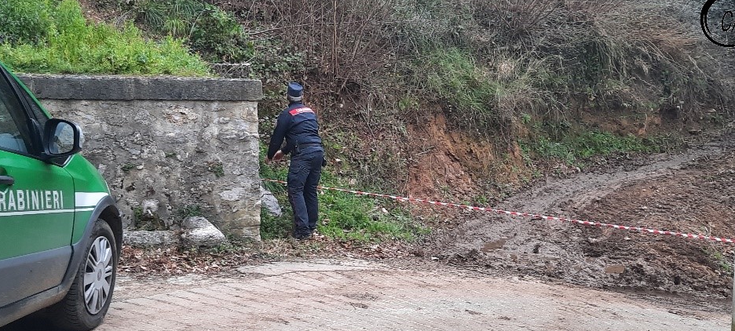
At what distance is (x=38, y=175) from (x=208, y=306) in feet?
7.22

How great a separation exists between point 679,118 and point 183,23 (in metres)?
12.5

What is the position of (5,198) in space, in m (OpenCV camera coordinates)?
(-1.79, 0.16, 3.69)

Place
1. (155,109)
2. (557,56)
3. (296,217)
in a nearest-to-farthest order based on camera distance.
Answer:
(155,109), (296,217), (557,56)

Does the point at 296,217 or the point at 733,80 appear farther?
the point at 733,80

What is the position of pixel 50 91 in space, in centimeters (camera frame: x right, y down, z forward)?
(-320, -75, 760)

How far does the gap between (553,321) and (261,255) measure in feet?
10.6

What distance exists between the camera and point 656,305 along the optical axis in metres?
8.10

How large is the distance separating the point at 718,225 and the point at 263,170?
23.2 ft

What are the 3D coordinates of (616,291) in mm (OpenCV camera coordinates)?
(2701, 1378, 8736)

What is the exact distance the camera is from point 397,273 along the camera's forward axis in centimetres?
824

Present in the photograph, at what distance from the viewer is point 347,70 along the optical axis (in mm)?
13086

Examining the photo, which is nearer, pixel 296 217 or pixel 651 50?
pixel 296 217

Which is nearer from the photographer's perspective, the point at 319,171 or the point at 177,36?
the point at 319,171

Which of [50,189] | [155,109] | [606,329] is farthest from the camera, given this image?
[155,109]

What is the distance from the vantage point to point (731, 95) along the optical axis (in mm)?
19726

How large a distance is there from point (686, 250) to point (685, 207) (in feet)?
9.54

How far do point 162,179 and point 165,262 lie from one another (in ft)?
3.54

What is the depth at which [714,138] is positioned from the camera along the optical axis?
19.0 metres

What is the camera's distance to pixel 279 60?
1249 cm

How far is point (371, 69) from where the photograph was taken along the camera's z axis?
13483 mm

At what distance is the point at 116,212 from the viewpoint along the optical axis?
5.23 meters

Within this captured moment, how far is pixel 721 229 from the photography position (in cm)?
1223
